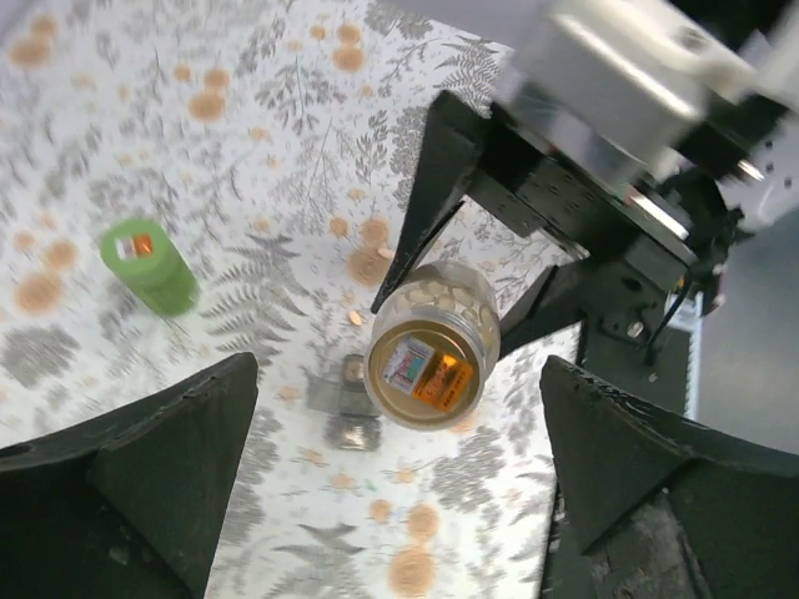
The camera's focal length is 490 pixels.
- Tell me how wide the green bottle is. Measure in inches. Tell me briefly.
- About 1.9 inches, judging by the image.
